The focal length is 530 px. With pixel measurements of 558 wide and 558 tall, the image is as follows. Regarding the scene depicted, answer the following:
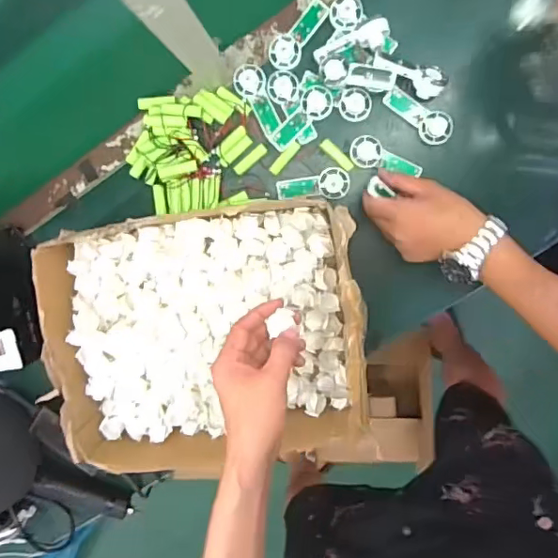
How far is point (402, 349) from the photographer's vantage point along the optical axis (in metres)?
1.420

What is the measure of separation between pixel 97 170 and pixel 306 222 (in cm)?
29.9

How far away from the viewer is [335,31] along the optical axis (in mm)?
659

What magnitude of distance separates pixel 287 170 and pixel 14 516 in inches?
24.16

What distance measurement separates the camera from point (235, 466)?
1.553 ft

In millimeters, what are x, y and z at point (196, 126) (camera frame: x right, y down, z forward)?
(-105, -195, 676)

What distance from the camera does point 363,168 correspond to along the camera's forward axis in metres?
0.674

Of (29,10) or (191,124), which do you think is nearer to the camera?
(191,124)

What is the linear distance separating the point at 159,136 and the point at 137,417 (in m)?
0.364

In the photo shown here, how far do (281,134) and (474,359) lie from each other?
2.512 feet

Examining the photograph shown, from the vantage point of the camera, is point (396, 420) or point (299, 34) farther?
point (396, 420)

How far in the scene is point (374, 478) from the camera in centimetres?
136.3

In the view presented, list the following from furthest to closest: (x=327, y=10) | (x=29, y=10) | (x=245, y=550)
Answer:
(x=29, y=10) > (x=327, y=10) > (x=245, y=550)

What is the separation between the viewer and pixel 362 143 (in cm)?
67.1

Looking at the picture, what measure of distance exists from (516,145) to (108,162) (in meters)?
0.545

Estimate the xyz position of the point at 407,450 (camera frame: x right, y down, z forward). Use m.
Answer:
(0.322, 0.430, 1.328)

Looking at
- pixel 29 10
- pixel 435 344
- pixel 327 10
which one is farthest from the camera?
pixel 435 344

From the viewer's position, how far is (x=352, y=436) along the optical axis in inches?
23.11

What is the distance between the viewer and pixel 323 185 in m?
0.675

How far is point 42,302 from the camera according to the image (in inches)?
24.67

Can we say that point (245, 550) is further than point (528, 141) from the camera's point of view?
No

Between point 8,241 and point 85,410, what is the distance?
0.240m

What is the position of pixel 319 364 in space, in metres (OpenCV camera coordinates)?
(0.055, 0.115, 0.714)
